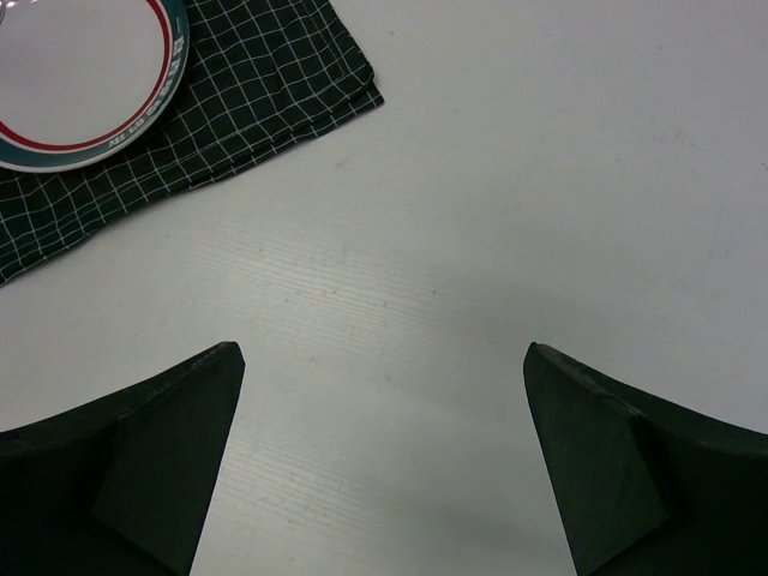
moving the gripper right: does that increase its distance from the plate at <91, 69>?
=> Yes
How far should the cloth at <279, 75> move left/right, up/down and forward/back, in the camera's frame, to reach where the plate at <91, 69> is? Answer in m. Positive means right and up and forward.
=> [-0.148, +0.007, +0.003]
